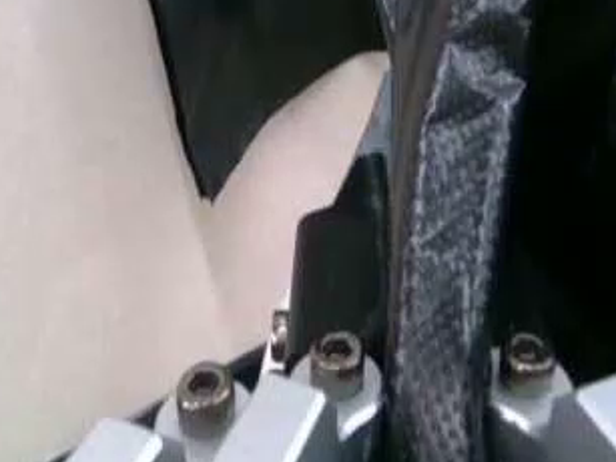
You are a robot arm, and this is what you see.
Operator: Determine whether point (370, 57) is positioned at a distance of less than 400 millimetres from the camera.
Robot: nope
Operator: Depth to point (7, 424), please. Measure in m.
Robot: around 0.476 metres
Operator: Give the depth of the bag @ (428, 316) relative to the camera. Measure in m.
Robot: around 0.090 metres
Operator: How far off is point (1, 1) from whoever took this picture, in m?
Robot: around 0.364 metres
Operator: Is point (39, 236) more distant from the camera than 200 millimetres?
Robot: yep
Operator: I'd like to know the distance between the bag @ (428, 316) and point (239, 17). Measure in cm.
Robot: around 32.6 centimetres
